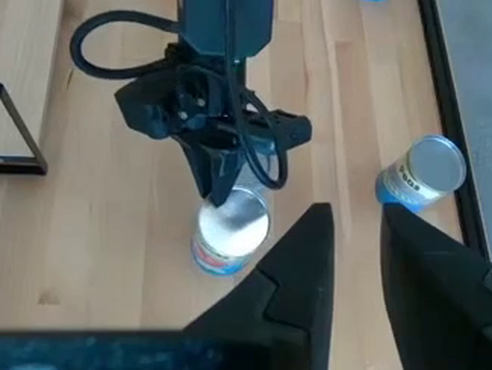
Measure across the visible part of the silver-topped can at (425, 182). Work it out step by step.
Actual span: about 5.9 cm
Edges: (403, 157), (439, 198)
Apparent span = sqrt((439 - 403)^2 + (198 - 157)^2) = 55 px
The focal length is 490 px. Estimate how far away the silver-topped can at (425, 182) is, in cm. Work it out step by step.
Distance = focal length * actual span / apparent span = 490 * 5.9 / 55 = 52.6 cm
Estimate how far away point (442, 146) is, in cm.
55.4
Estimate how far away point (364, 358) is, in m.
0.531
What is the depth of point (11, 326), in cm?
45.6
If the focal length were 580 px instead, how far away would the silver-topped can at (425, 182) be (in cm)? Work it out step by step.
Distance = focal length * actual span / apparent span = 580 * 5.9 / 55 = 62.2 cm
